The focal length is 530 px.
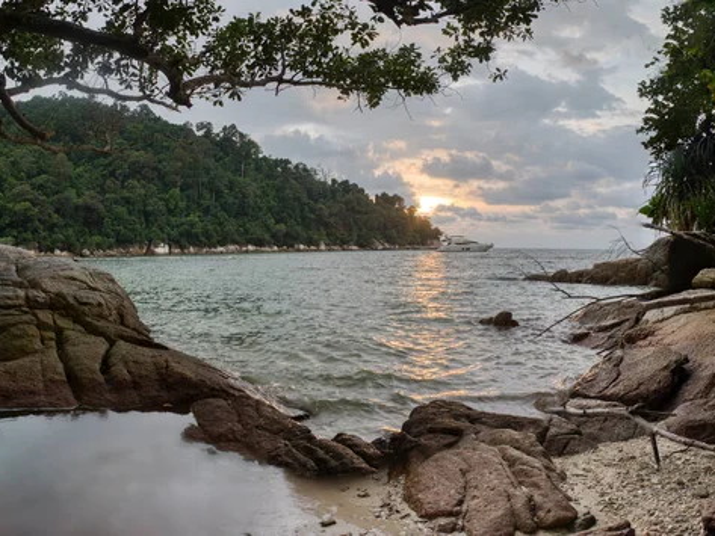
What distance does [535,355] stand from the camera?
1258cm

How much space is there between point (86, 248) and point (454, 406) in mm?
82896

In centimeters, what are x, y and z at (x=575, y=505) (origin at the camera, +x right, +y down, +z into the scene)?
(189, 206, 449)

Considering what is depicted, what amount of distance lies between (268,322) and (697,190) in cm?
1419

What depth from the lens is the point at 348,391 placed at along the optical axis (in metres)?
9.55

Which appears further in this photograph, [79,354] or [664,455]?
[79,354]

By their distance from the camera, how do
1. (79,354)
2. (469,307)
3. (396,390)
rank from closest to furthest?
(79,354) → (396,390) → (469,307)

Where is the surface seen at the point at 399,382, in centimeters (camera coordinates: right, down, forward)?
(83, 223, 1021)

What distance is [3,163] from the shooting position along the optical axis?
233 feet

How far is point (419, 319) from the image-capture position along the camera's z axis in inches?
791

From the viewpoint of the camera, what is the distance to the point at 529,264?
73.0 metres

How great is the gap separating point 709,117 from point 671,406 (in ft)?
33.8

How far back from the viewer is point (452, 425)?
6.09m

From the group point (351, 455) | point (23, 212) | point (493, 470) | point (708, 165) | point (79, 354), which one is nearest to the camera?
point (493, 470)

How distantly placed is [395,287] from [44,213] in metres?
55.8

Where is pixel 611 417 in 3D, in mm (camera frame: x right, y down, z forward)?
(3144, 1854, 6400)

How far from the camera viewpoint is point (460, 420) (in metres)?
6.35

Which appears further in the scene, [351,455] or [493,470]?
[351,455]

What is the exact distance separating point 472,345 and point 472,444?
9087 millimetres

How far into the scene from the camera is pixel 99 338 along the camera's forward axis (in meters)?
8.01

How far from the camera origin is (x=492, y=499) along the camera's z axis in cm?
449

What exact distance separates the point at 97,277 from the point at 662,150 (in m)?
16.4

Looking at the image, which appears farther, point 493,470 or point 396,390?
point 396,390
